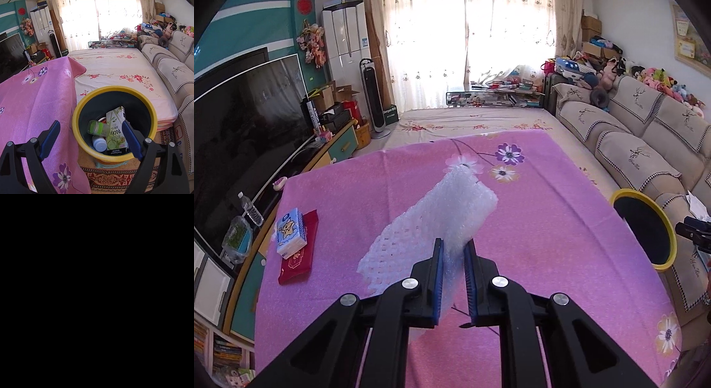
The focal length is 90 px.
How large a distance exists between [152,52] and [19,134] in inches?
67.57

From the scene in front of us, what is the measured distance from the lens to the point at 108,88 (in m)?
0.304

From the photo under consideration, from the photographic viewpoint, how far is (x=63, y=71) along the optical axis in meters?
0.313

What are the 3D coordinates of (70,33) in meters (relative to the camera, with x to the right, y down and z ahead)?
(-0.745, -1.877, 2.137)

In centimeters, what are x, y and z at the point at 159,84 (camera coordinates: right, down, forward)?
(81.0, -16.1, 96.7)

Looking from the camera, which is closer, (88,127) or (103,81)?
(88,127)

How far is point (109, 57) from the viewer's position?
5.270 ft

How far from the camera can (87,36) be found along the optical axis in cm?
222.9

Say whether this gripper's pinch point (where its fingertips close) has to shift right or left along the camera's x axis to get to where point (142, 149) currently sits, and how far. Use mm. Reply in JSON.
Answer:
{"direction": "right", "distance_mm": 47}

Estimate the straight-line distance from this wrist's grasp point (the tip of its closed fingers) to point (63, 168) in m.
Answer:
0.118

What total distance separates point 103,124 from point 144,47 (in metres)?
1.837

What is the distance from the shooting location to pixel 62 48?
7.392ft

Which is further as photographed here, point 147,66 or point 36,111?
point 147,66

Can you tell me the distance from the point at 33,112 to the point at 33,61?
1986 mm

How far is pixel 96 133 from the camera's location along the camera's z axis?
0.932 ft

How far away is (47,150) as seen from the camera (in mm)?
63

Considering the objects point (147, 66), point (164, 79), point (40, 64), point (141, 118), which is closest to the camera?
point (141, 118)

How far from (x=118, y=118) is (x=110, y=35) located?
8.633ft

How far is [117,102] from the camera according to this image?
329 millimetres

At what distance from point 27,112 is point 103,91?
0.253 m

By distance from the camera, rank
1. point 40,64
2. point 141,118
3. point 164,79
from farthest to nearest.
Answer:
point 164,79 → point 40,64 → point 141,118

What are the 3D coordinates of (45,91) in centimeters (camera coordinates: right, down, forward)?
(-16.5, -2.0, 26.2)

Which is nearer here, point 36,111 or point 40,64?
point 36,111

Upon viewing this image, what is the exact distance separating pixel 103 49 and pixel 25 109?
7.021 feet

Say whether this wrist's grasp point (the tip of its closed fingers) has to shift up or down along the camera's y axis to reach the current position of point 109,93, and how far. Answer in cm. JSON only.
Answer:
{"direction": "up", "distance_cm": 4.9}

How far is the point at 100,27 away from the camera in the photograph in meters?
2.043

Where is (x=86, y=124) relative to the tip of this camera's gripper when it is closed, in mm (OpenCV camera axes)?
(-27, 59, 178)
